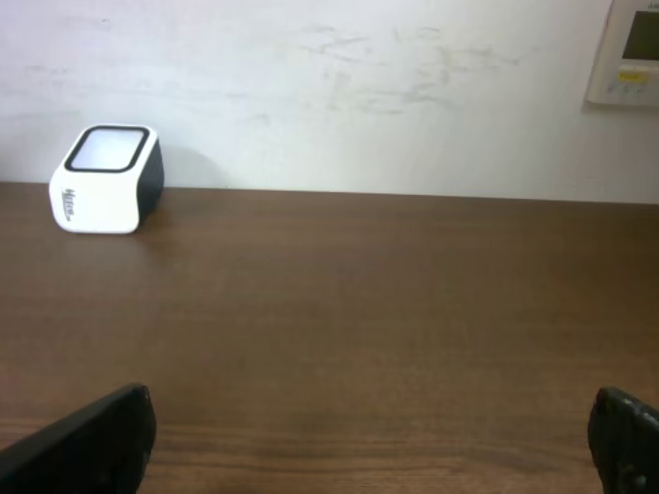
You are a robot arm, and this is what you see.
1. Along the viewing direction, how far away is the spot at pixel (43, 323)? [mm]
I'd estimate 382 millimeters.
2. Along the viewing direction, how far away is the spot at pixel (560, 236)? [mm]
I'd estimate 532 millimeters.
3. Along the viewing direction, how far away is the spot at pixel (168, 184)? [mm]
I'd estimate 639 millimeters.
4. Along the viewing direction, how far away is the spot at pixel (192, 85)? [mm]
I'd estimate 570 millimeters.
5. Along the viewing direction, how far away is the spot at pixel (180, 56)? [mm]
I'd estimate 554 millimeters.
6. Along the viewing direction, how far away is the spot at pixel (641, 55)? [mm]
I'd estimate 526 millimeters.
